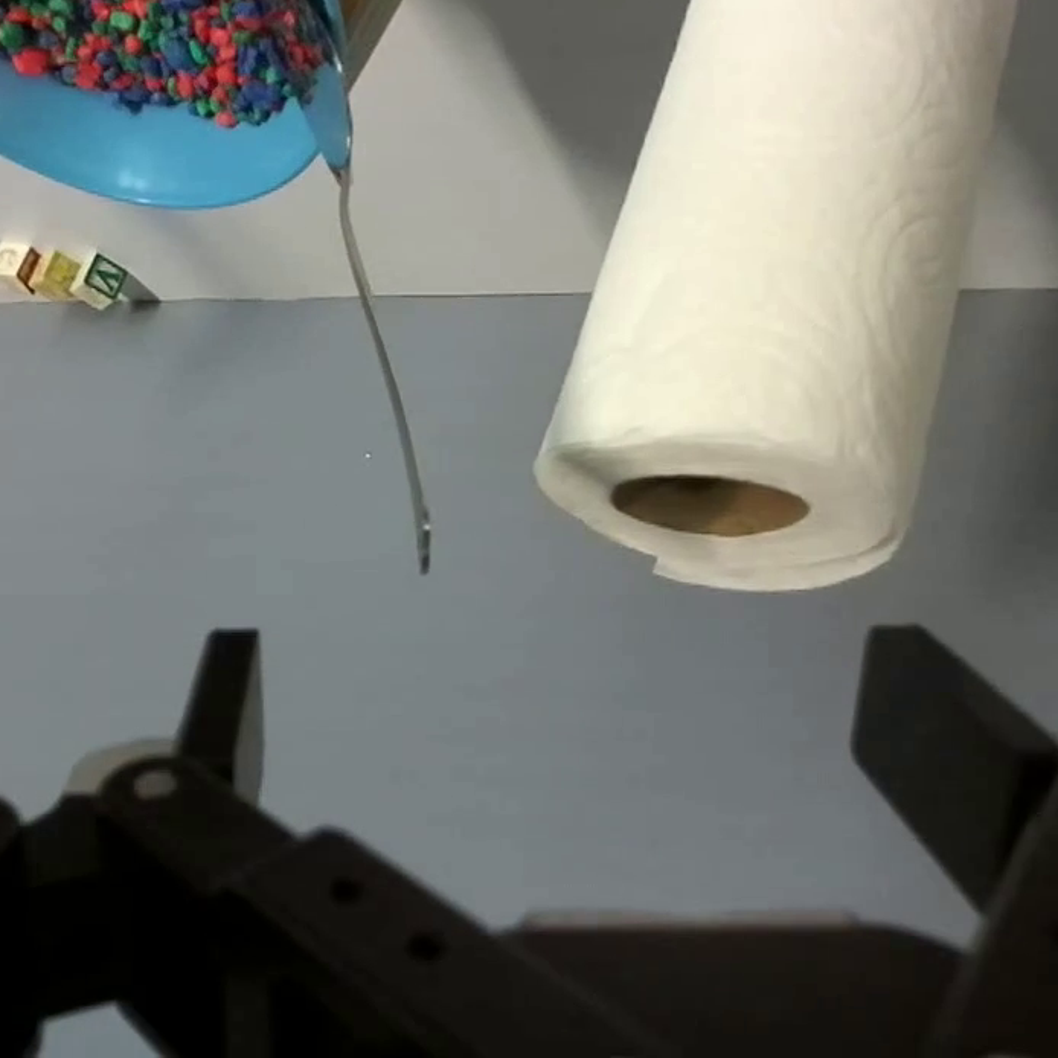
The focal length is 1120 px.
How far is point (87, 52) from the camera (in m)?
0.366
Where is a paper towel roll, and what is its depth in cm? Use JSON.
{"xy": [781, 267], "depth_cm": 25.9}
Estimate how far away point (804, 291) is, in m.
0.255
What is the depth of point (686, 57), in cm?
31.1
